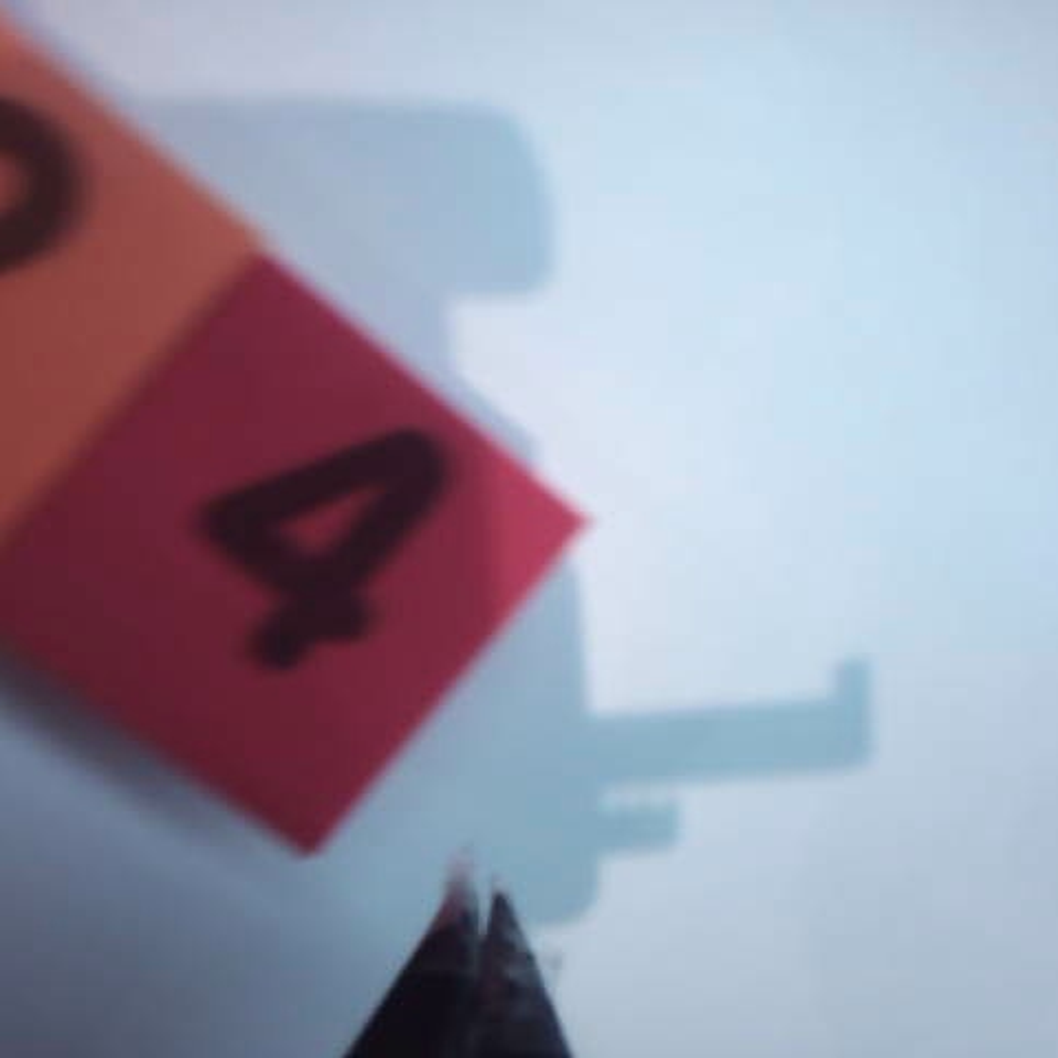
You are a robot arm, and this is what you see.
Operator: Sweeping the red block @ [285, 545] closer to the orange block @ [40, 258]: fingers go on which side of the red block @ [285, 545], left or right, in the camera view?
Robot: right
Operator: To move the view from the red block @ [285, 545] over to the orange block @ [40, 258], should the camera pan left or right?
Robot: left
